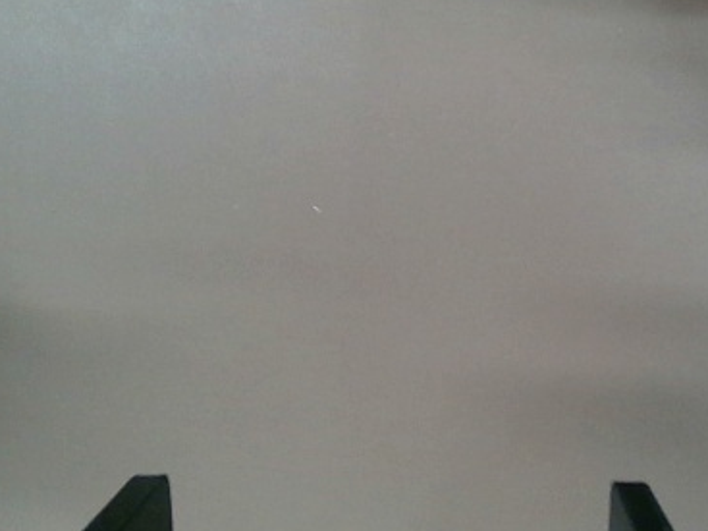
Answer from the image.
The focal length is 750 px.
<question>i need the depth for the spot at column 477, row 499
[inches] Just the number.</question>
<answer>23.8</answer>
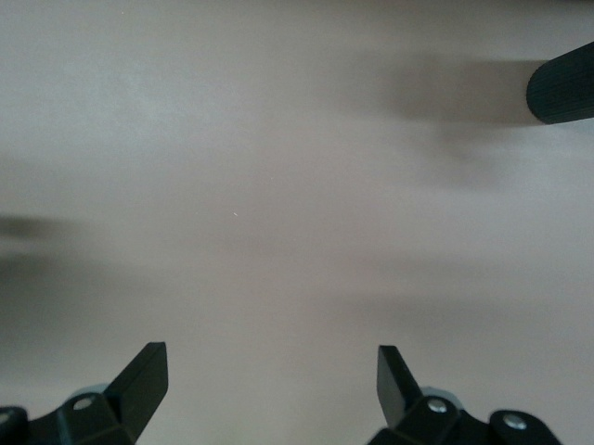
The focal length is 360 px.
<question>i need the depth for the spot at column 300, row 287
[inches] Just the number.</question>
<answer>22.9</answer>
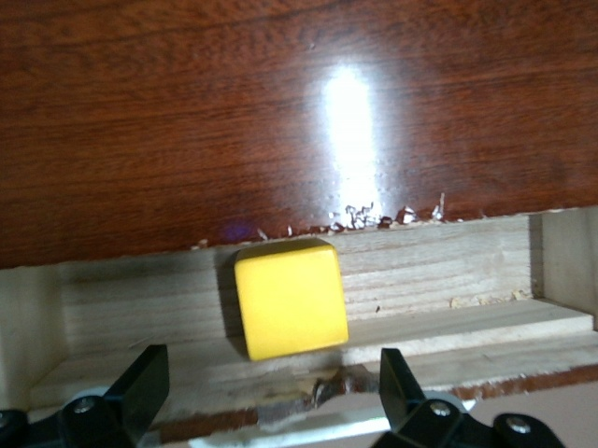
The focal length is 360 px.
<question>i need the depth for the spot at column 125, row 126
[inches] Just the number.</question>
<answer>4.9</answer>
